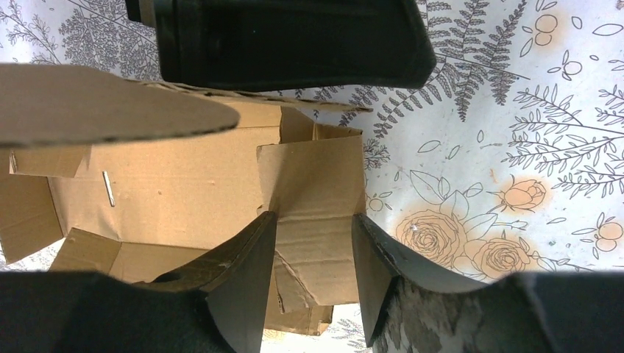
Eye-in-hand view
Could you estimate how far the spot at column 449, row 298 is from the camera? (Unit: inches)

~1.7 in

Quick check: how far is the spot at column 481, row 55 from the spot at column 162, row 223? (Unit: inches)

~9.5 in

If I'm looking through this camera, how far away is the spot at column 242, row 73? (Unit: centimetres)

~9.0 cm

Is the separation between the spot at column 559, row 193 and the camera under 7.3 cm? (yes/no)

no

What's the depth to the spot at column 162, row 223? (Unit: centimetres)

~24.7 cm

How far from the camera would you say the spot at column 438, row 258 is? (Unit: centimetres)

~19.3 cm

